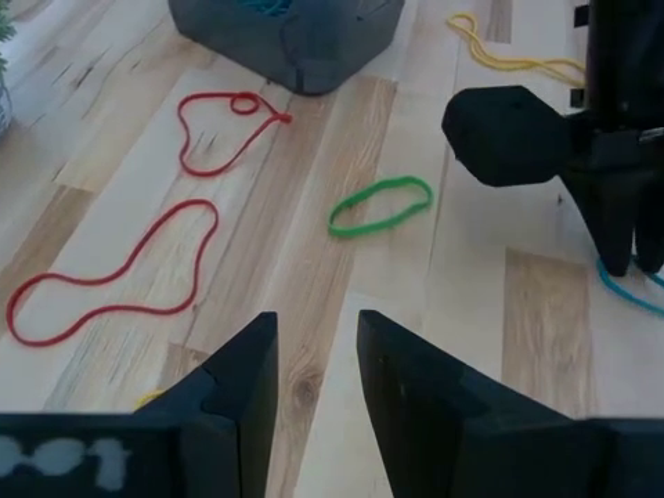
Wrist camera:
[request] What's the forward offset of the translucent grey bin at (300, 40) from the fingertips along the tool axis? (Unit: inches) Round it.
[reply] 10
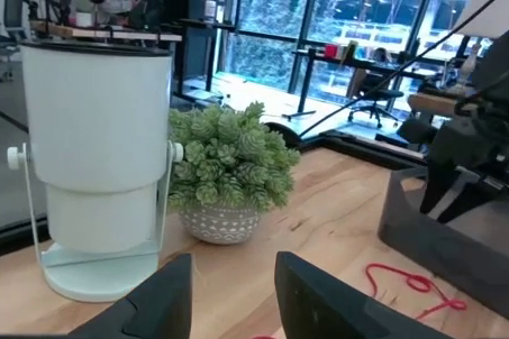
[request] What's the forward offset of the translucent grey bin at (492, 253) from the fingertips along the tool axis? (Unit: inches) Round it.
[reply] 8
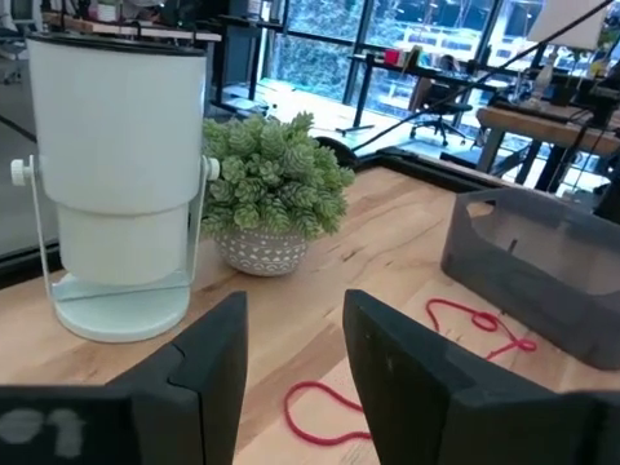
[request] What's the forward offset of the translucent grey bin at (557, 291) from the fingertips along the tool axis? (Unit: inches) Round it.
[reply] 9
